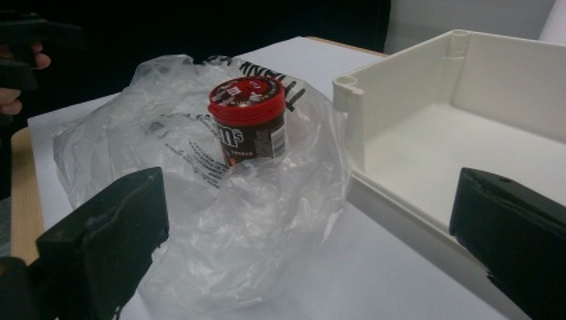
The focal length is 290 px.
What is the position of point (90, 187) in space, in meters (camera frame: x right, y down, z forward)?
(-0.148, 0.021, 0.221)

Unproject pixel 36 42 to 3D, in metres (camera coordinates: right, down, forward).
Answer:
(-0.269, -0.129, 0.316)

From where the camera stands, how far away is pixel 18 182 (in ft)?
0.973

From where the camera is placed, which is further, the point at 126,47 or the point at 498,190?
the point at 126,47

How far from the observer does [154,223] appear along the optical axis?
0.078m

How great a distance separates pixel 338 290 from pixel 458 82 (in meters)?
0.274

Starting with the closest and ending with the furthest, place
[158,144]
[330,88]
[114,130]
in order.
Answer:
[114,130] < [158,144] < [330,88]

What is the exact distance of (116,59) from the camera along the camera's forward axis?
75.3 centimetres

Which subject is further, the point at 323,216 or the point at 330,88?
the point at 330,88

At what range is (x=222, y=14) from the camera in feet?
2.893

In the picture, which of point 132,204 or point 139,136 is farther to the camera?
point 139,136

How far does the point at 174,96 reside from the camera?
36.7 centimetres

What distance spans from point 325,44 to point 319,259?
0.467 m

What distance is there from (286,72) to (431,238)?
33.8 cm

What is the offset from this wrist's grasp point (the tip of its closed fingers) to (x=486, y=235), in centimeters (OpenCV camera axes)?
(4.3, 1.3, -3.9)

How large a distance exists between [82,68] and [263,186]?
748 mm

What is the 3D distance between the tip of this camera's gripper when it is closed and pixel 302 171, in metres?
0.111

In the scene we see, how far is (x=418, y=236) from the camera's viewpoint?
206 millimetres

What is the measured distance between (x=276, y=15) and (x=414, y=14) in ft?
2.593

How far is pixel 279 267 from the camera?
0.575 feet

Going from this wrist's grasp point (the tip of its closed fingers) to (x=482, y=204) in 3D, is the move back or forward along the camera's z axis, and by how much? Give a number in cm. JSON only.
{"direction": "back", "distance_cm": 3.9}

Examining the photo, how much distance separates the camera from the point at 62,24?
0.321 m

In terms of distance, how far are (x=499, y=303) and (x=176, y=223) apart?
0.694 ft

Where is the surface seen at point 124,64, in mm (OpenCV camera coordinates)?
(-420, -253, 769)

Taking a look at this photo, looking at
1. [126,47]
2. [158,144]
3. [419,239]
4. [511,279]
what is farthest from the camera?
[126,47]

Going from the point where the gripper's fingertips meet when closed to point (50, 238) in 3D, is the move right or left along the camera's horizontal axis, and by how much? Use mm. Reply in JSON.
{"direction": "left", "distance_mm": 52}

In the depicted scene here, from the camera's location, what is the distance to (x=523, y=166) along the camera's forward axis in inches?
9.89
